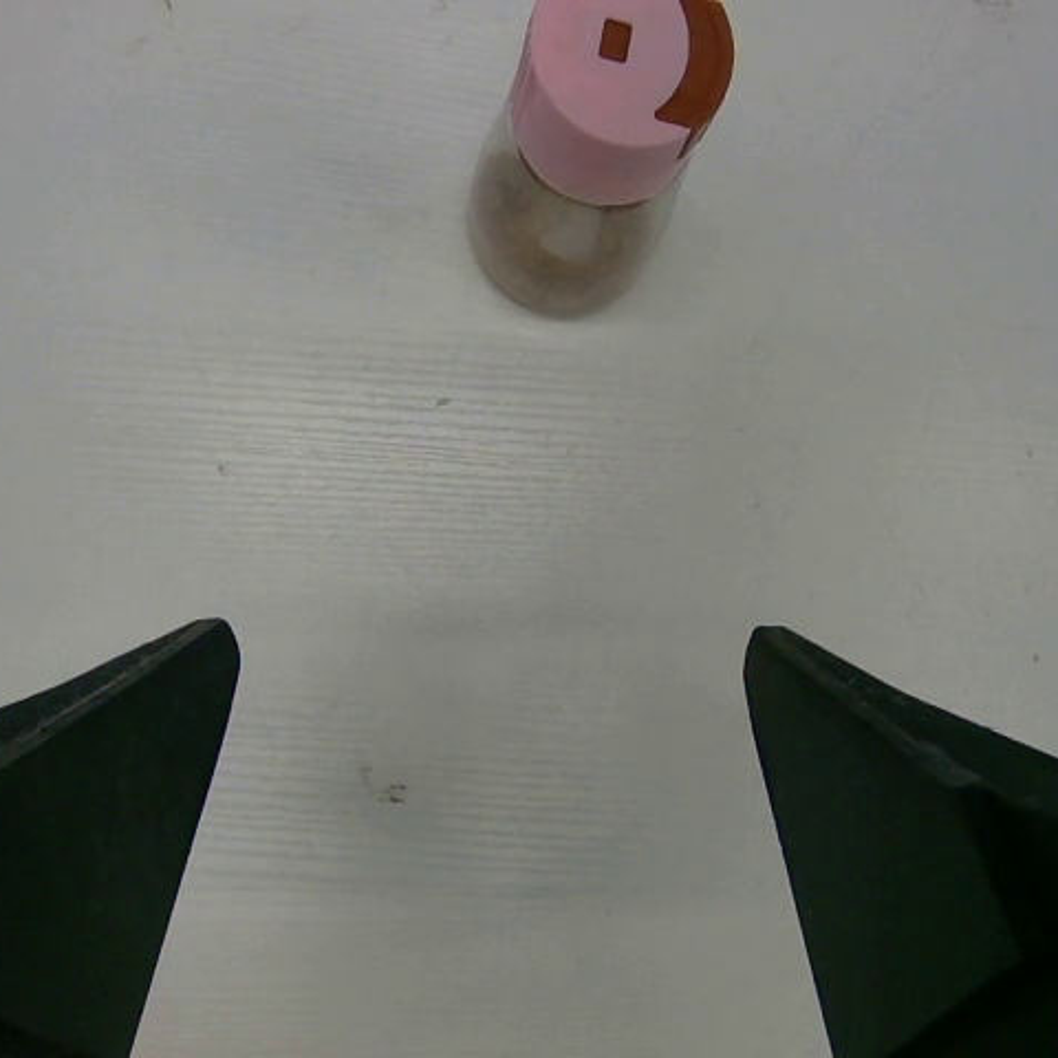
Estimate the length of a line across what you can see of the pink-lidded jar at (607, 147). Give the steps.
Physical size ≈ 4.6 cm
Endpoints: (503, 110), (682, 175)
Size in the image = sqrt((682 - 503)^2 + (175 - 110)^2) = 190 px
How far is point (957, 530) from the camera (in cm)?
30.5
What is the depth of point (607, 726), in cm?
28.9
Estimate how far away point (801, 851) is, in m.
0.122
